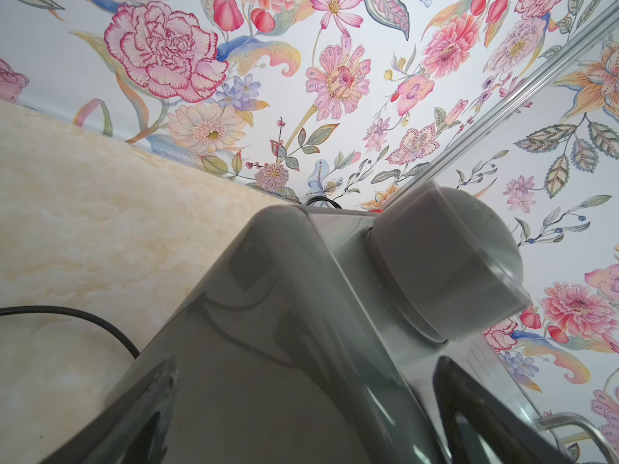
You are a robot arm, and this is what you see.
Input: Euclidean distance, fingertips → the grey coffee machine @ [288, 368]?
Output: The grey coffee machine @ [288, 368] is 7 mm away.
